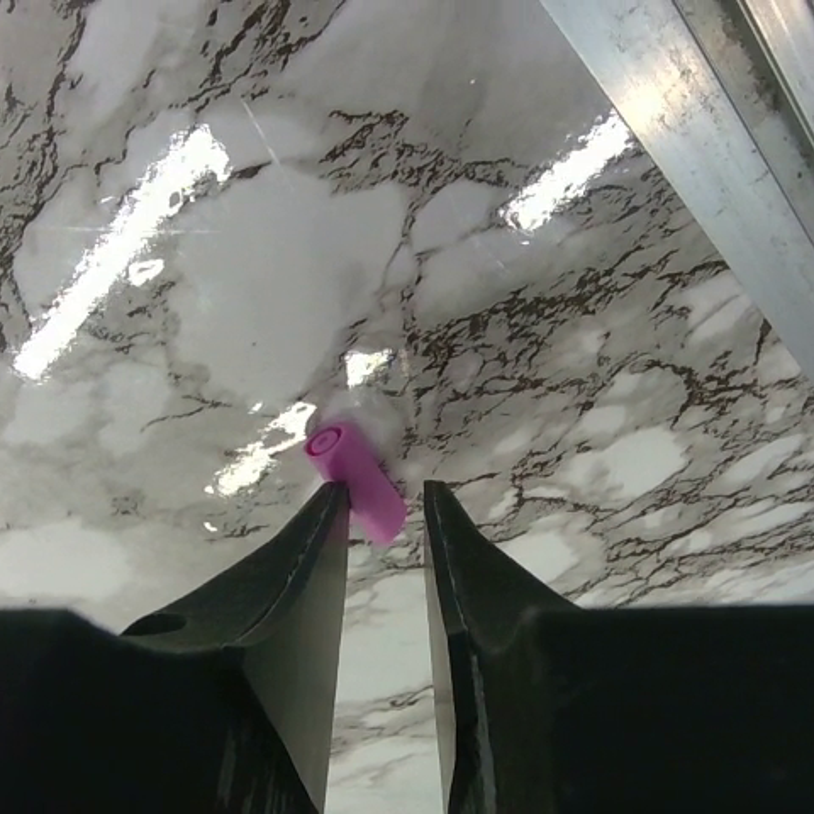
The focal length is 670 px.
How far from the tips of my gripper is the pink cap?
Around 1.5 cm
